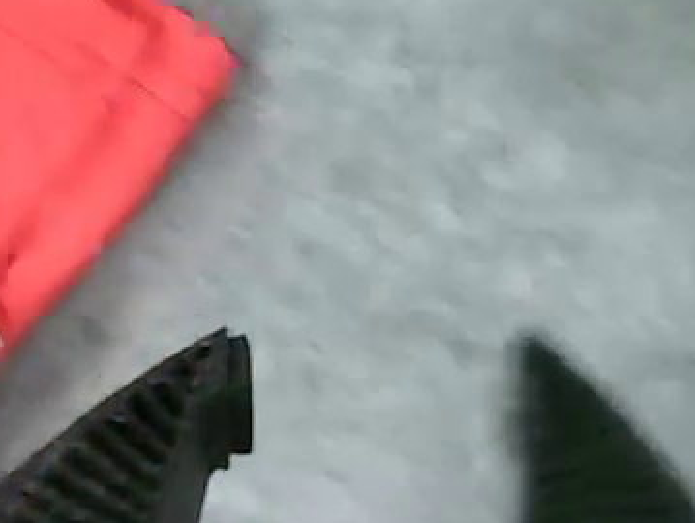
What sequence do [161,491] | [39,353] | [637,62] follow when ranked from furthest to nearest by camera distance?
[39,353], [637,62], [161,491]

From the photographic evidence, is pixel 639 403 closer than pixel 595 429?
No

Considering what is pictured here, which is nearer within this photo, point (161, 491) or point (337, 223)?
point (161, 491)

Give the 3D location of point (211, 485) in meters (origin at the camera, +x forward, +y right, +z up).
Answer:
(0.228, -0.035, -0.058)

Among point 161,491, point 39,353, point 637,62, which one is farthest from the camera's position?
point 39,353

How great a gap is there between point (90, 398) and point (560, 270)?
0.121 m

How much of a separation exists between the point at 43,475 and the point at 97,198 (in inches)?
4.14

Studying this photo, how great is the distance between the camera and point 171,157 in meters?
0.195

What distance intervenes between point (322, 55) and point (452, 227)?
4.9cm

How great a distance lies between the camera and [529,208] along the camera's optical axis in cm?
20.0

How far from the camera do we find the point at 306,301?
210 millimetres

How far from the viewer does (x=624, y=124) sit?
0.633 ft

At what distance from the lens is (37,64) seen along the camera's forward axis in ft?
0.614

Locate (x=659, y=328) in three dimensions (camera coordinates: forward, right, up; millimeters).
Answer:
(206, 71, -15)

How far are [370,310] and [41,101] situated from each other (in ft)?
0.291

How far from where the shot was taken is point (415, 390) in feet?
0.707

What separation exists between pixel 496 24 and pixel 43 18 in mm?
96

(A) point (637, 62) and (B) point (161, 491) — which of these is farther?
(A) point (637, 62)

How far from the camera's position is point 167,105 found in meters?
0.185

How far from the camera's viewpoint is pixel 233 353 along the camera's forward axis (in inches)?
5.05

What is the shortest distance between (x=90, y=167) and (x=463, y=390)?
10.2 centimetres

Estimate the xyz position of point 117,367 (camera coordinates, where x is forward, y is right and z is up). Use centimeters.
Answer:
(22.0, -5.8, -2.7)

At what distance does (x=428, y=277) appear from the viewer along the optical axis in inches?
8.12
